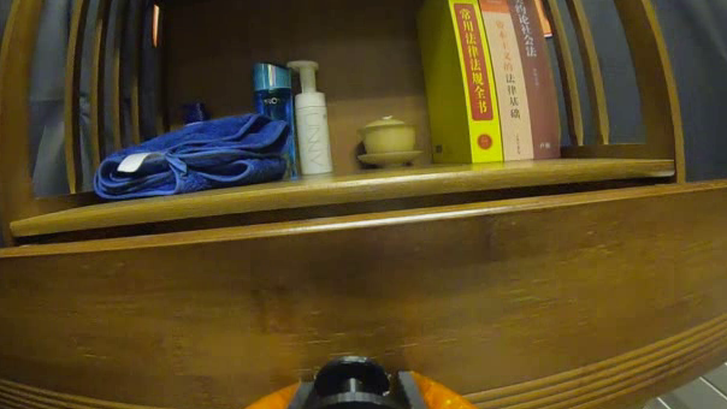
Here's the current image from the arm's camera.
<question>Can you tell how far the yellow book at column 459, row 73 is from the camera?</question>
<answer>439 millimeters</answer>
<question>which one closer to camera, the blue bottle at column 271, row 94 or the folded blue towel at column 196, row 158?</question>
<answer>the folded blue towel</answer>
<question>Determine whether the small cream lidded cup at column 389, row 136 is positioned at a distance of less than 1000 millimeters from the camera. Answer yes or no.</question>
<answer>yes</answer>
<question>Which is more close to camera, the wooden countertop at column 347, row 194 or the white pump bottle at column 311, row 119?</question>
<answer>the wooden countertop</answer>
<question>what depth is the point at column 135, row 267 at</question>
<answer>136 millimeters</answer>
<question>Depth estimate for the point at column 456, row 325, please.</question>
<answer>150 millimeters</answer>
